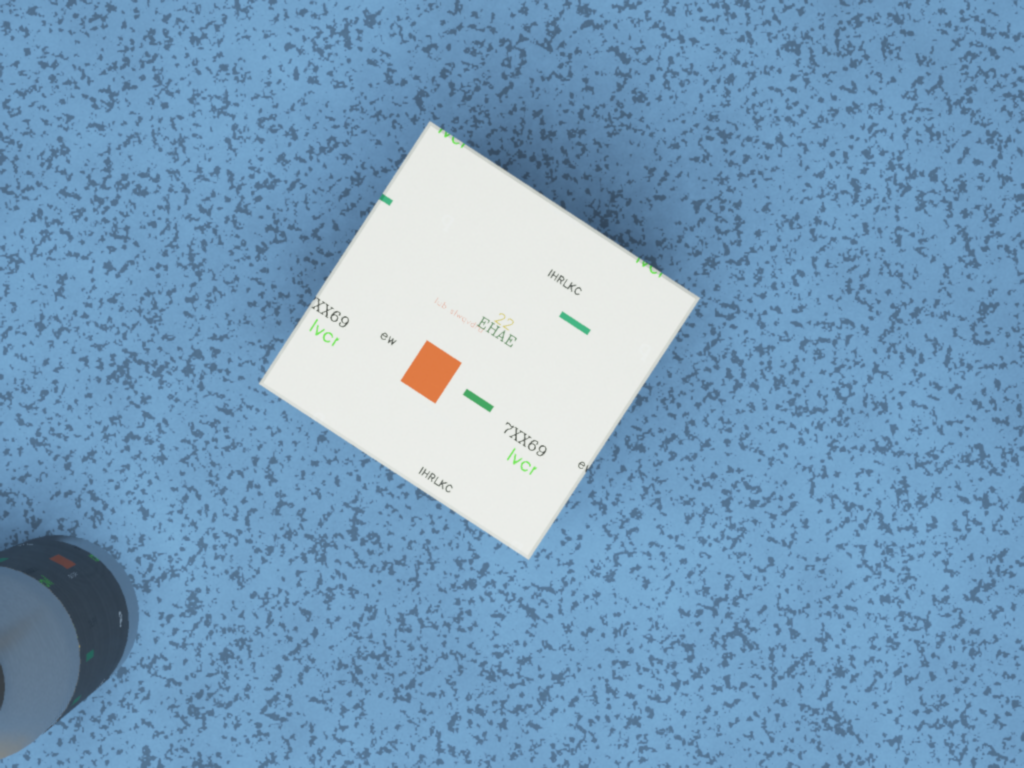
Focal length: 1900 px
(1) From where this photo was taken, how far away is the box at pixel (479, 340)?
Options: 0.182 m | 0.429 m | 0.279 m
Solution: 0.429 m
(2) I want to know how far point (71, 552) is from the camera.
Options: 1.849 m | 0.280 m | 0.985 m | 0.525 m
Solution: 0.525 m
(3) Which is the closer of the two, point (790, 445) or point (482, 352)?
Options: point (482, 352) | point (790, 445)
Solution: point (482, 352)
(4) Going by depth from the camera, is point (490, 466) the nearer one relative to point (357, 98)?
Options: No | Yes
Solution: Yes
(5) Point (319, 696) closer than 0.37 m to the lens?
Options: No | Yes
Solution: No
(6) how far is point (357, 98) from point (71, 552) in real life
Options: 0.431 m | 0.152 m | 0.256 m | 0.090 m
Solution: 0.152 m
